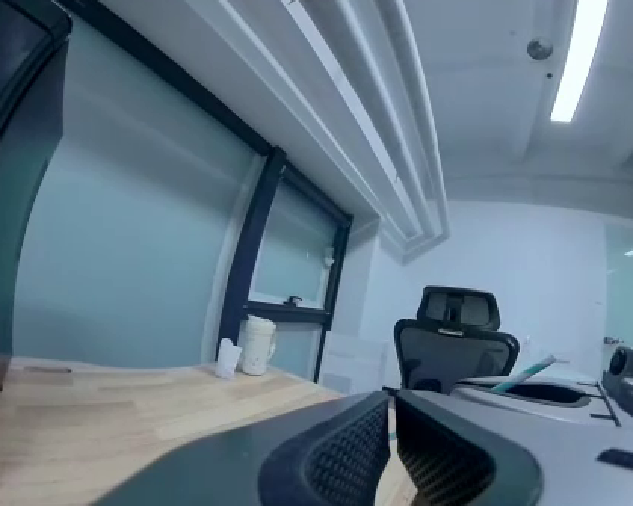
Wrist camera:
(1) In this picture, how far from the camera is the spot at pixel 452,231?
Solution: 2.33 metres
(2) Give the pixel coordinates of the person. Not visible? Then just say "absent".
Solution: absent
(3) Can you tell how much farther the camera is from the spot at pixel 523,259 than from the cup @ 256,345? Not visible? Then just say "absent".
Solution: 1.06 metres
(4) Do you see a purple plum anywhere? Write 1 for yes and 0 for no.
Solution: 0
(5) Checking: how far is the spot at pixel 547,135 from my camera right now?
Solution: 1.71 metres
